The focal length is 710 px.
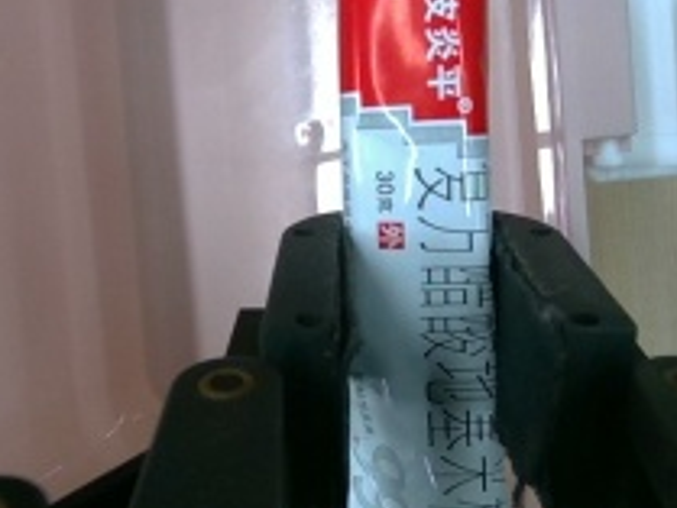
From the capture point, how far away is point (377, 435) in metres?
0.095

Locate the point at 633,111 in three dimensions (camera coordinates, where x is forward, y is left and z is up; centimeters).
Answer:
(10.5, -4.5, 2.2)

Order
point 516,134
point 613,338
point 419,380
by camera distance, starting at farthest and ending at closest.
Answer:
point 516,134
point 419,380
point 613,338

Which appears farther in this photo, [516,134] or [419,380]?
[516,134]

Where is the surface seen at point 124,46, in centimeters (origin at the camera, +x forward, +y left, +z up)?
(26.0, 7.9, 7.7)

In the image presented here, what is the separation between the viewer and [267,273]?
25.6 cm

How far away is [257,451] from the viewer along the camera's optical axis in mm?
62

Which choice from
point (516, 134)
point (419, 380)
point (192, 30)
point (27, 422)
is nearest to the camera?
point (419, 380)

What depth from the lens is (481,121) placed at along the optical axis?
92 mm

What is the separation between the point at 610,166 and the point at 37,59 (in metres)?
0.187

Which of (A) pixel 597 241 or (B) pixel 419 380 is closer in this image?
(B) pixel 419 380

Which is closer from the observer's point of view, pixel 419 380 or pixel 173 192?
pixel 419 380

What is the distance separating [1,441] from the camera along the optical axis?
0.655 feet

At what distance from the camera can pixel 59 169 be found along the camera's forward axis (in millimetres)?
232

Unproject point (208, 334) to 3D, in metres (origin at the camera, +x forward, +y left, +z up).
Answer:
(0.263, 0.048, -0.030)

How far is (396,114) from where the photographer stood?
0.091 metres

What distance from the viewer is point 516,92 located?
23.0 centimetres

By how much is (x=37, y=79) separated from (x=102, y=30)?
0.045 m

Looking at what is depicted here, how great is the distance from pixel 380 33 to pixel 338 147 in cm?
15.6

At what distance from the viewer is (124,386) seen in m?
0.253

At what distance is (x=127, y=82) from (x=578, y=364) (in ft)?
0.747

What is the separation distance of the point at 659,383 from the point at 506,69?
0.178 m

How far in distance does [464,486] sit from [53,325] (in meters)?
0.169
